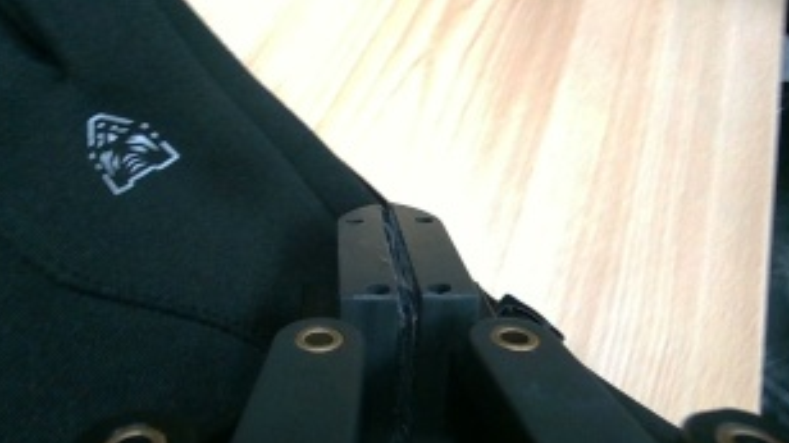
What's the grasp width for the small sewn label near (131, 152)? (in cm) 1.3 cm
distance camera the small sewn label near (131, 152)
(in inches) 4.0 in
